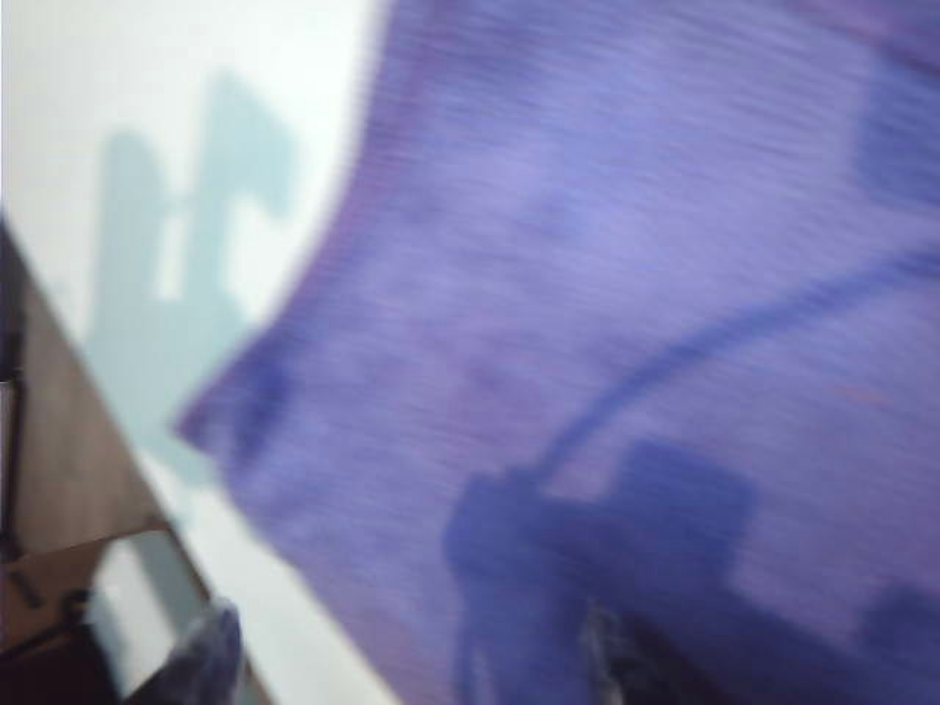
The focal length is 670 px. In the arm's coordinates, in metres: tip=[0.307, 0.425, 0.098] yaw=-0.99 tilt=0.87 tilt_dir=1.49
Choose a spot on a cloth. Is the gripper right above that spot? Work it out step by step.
Cloth: pixel (617, 338)
Where the gripper would land: (575, 544)
Gap right in the image ≈ 0.007 m
Gap up in the image ≈ 0.038 m
Image right, in the arm's axes = (cos(yaw), sin(yaw)) = (cos(-0.99), sin(-0.99)) = (0.549, -0.836)
Image up, in the arm's axes = (-sin(yaw), cos(yaw)) = (0.836, 0.549)
Move = gap right × image right + gap up × image up = 0.007 × (0.549, -0.836) + 0.038 × (0.836, 0.549) = (0.036, 0.015) m
New position = tip + move = (0.307, 0.425) + (0.036, 0.015) = (0.343, 0.440) m
Length of the move = √(0.036² + 0.015²) = 0.039 m
Lined up (within 0.02 m)? 0.039 ≥ 0.02, so no
